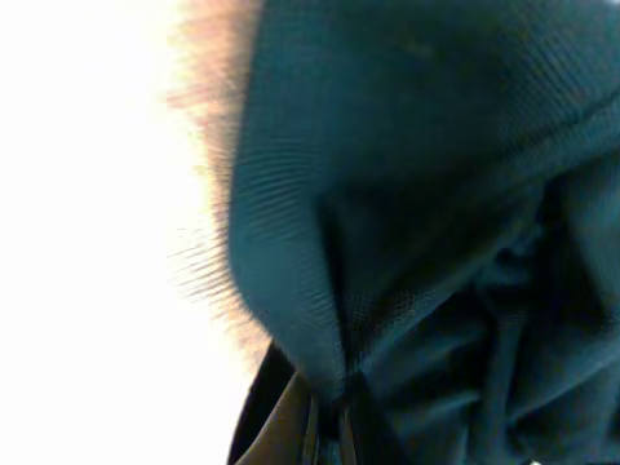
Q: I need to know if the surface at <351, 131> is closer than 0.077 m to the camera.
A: no
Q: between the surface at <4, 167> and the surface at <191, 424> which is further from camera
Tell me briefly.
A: I'd go with the surface at <191, 424>.
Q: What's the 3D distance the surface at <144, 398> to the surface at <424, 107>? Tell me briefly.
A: Roughly 0.126 m in a straight line.
